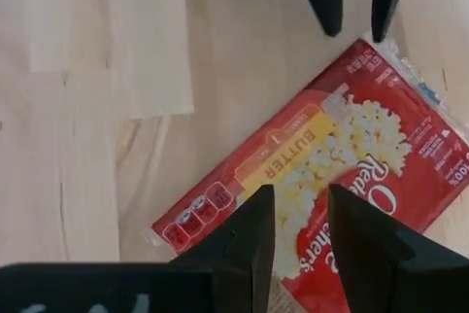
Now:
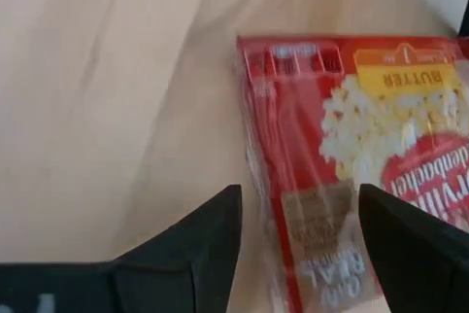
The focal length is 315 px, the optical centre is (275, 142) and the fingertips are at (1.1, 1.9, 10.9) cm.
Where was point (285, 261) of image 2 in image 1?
out of view
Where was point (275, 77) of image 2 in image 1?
[189, 238]
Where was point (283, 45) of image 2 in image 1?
[182, 212]
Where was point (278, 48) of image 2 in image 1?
[180, 216]
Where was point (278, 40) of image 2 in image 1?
[177, 210]
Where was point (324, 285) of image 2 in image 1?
out of view
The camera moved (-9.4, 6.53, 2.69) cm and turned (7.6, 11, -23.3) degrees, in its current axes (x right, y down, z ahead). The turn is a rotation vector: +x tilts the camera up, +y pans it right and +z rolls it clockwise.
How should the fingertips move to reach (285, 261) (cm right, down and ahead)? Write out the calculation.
In image 1: out of view, so can't triangulate
Depth ≈ 10.0 cm
Right of the camera = (x − centre x) × depth ÷ focal length = (285 − 275) × 10.0 ÷ 315 = 0.3 cm
Down from the camera = (y − centre y) × depth ÷ focal length = (261 − 142) × 10.0 ÷ 315 = 3.8 cm
Offset = (right, down, depth) − fingertips = (0.3, 3.8, 10.0) − (1.1, 1.9, 10.9) = (-0.8, 1.9, -0.9) cm
Between the fingers? maybe
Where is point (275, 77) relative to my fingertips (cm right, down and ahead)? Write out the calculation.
In image 1: (189, 238)
Lens distortion: small
Corrected for the turn = (189, 238) rotated by (-7.6, -11, 23.3) degrees = (70, 234)
Shift in x = 70 − 275 = -205 px
Pixels from centre = 70 − 275 = -205 px
Depth = (focal length × move right − pixels from centre × move ahead) ÷ shift = (315 × (-9.4) − (-205) × 2.69) ÷ (-205) = (-2961 − (-551.45)) ÷ (-205) = -2409.55 ÷ (-205) = 11.8 cm
Right of the camera = (x − centre x) × depth ÷ focal length = (275 − 275) × 11.8 ÷ 315 = 0.0 cm
Down from the camera = (y − centre y) × depth ÷ focal length = (77 − 142) × 11.8 ÷ 315 = -2.4 cm
Offset = (right, down, depth) − fingertips = (0.0, -2.4, 11.8) − (1.1, 1.9, 10.9) = (-1.1, -4.3, 0.9) cm
Between the fingers? no
